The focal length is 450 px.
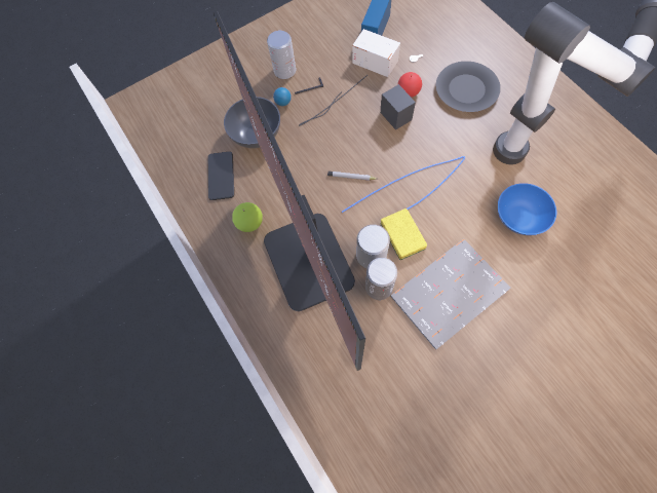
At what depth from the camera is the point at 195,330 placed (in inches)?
75.19

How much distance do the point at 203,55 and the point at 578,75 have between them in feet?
6.327

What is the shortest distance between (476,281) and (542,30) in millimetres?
545

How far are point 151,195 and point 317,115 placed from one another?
0.507m

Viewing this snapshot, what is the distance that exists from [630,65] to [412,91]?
513mm

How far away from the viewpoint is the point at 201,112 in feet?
4.203

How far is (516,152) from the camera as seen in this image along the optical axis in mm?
1141

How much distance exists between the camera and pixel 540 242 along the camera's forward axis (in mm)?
1087

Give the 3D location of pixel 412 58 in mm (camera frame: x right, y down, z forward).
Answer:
(246, -554, 1309)

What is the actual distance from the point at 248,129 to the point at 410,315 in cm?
67.3

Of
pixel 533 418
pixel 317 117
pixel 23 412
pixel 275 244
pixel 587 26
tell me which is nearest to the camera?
pixel 587 26

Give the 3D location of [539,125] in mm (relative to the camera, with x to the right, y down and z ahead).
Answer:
(483, -276, 1019)

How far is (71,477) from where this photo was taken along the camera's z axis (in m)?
1.726

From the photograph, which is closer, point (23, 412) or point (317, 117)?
point (317, 117)

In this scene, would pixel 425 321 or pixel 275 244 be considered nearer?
pixel 425 321

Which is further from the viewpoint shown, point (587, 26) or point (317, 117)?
point (317, 117)

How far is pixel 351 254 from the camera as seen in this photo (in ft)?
3.613

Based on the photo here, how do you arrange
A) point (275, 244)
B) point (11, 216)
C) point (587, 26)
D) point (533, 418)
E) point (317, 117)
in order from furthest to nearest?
point (11, 216), point (317, 117), point (275, 244), point (533, 418), point (587, 26)

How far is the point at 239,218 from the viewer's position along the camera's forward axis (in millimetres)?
1081

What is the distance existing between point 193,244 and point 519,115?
2.770 feet

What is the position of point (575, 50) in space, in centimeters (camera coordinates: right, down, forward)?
(41.4, -32.8, 74.7)

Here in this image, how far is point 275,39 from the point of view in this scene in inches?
47.46

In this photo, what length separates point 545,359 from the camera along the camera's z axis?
988mm
